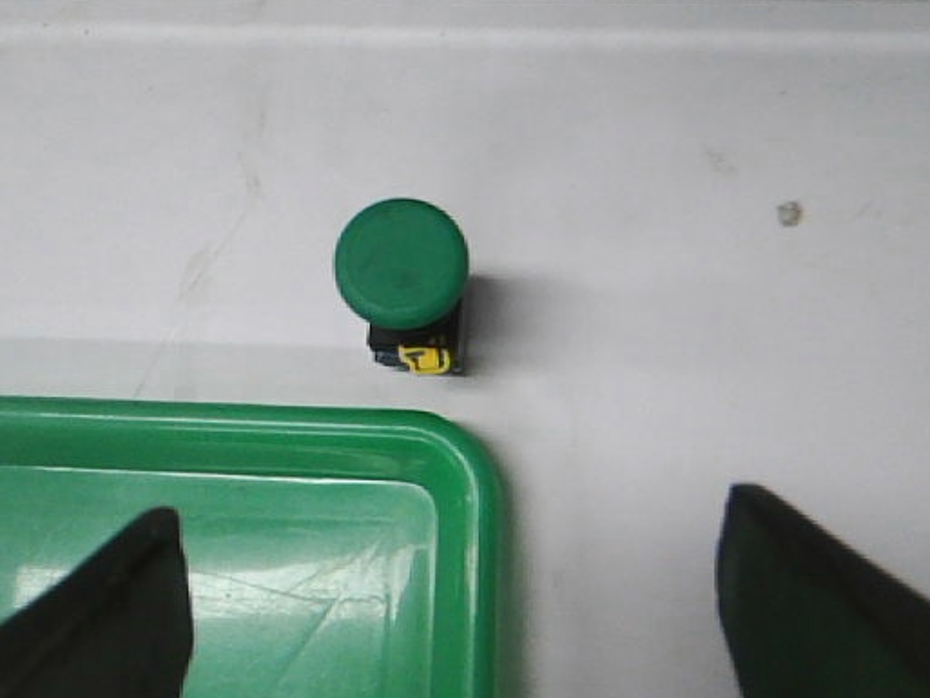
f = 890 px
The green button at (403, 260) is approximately 4 centimeters in width.
